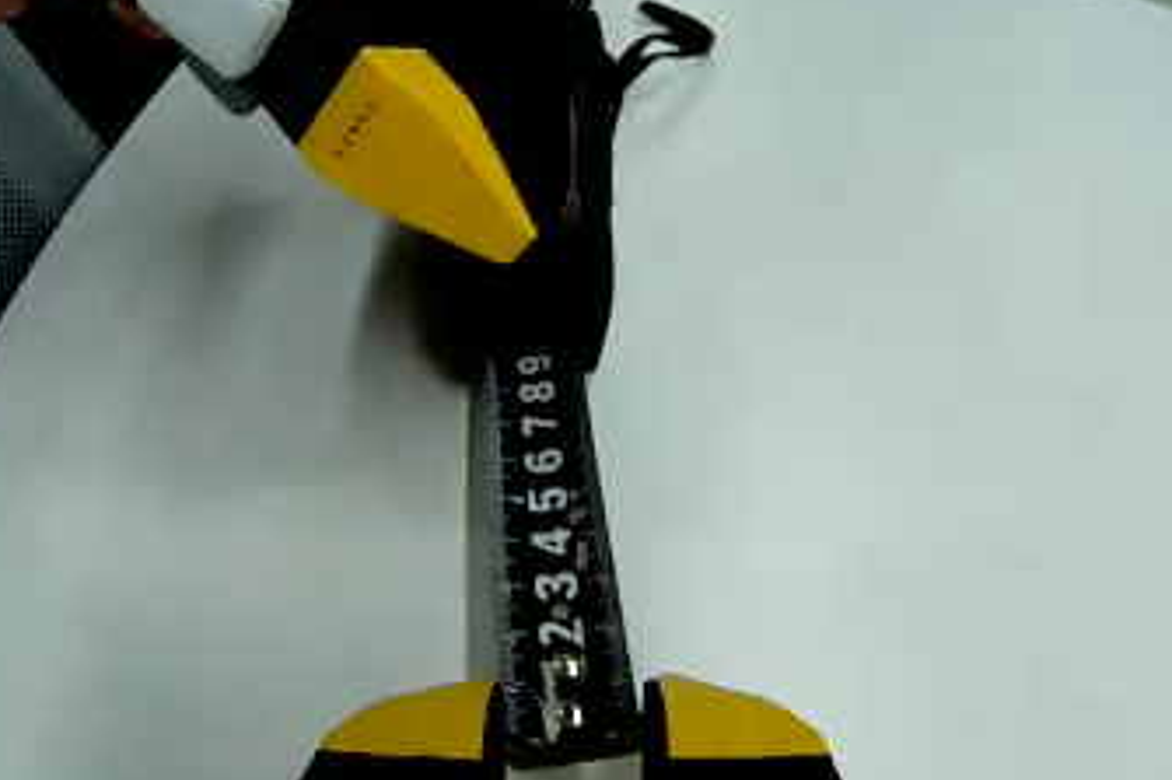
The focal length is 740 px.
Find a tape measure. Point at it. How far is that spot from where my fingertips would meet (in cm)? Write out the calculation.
Where the fingertips would meet: at (599, 648), depth ≈ 12.5 cm
Tape measure: at (540, 508), depth ≈ 13.9 cm
Ahead = object depth - fingertip depth = 13.9 - 12.5 = 1.4 cm
Right of the fingertips ≈ -1.1 cm
Down from the fingertips ≈ -2.4 cm
Straight-line distance = √(ahead² + right² + down²) = √(1.4² + (-1.1)² + (-2.4)²) = 3.0 cm
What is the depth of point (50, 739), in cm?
11.2
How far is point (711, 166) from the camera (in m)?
0.249
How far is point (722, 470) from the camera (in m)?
0.169
